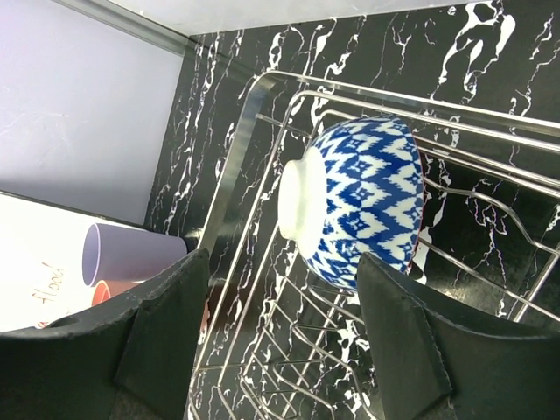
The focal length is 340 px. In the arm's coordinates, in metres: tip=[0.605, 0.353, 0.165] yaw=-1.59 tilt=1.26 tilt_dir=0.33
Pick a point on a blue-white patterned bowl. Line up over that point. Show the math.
Blue-white patterned bowl: at (351, 199)
Where the gripper would land: (345, 264)
Error right in the image ≈ 0.013 m
Error up in the image ≈ 0.031 m
Image right, in the arm's axes = (cos(yaw), sin(yaw)) = (cos(-1.59), sin(-1.59)) = (-0.019, -1.000)
Image up, in the arm's axes = (-sin(yaw), cos(yaw)) = (1.000, -0.019)
Move = error right × image right + error up × image up = 0.013 × (-0.019, -1.000) + 0.031 × (1.000, -0.019) = (0.031, -0.014) m
Target = tip + move = (0.605, 0.353) + (0.031, -0.014) = (0.636, 0.339) m
Length of the move = √(0.031² + (-0.014)²) = 0.034 m
Lined up to begin with (within 0.02 m)? 0.034 ≥ 0.02, so no
